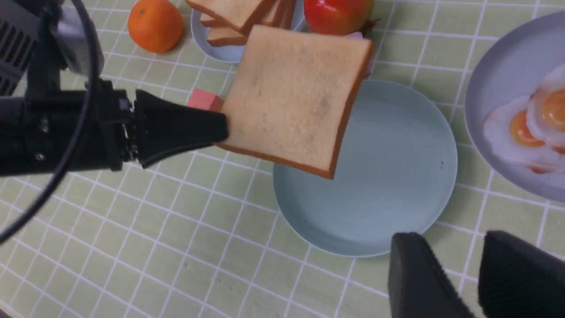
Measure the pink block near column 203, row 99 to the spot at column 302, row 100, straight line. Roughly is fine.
21 cm
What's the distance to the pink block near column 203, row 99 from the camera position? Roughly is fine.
50 cm
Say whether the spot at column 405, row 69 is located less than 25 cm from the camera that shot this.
No
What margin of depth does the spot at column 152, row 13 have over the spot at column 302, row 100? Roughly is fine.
22 cm
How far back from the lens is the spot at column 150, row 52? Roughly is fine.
63 cm
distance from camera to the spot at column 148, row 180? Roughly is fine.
54 cm
